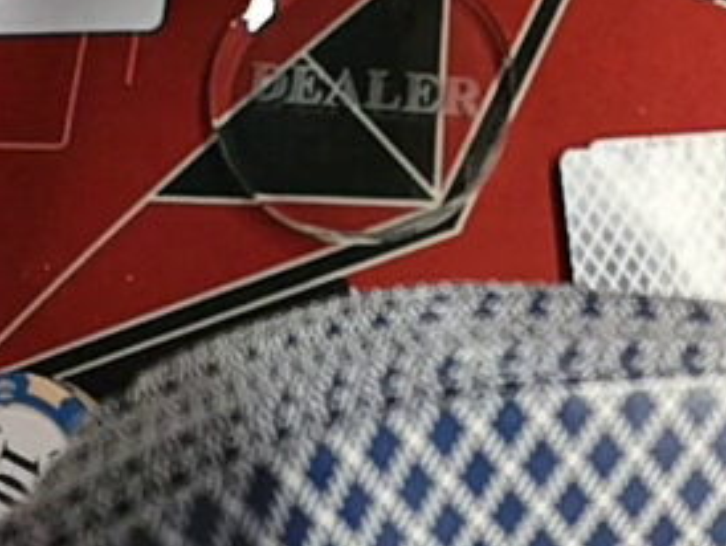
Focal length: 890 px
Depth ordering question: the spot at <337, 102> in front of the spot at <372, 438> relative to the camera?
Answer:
no
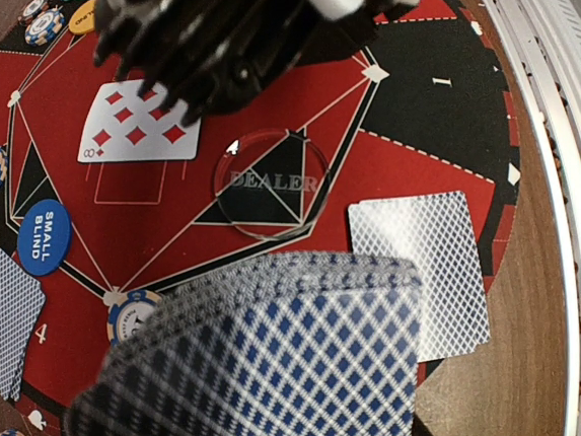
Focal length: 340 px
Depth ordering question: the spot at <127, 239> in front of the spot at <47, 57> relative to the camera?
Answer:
yes
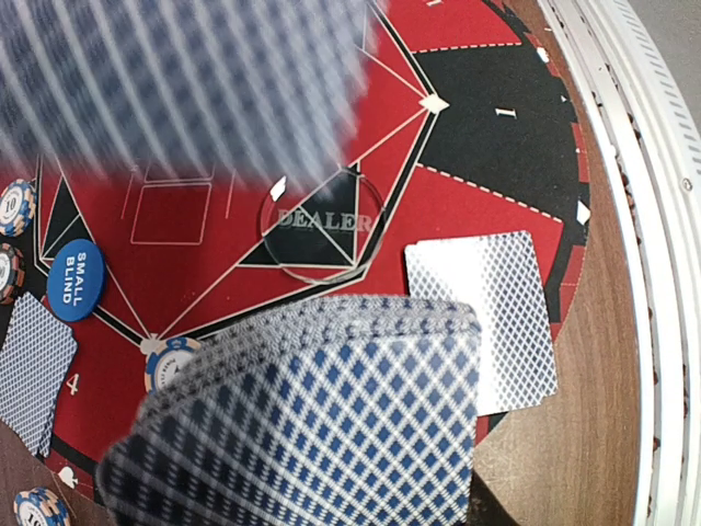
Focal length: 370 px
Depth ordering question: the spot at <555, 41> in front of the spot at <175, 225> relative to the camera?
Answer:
no
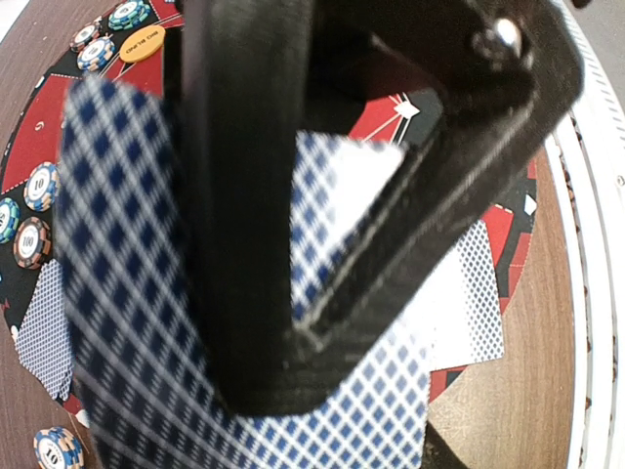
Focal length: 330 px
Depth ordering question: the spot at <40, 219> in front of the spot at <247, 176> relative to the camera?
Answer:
no
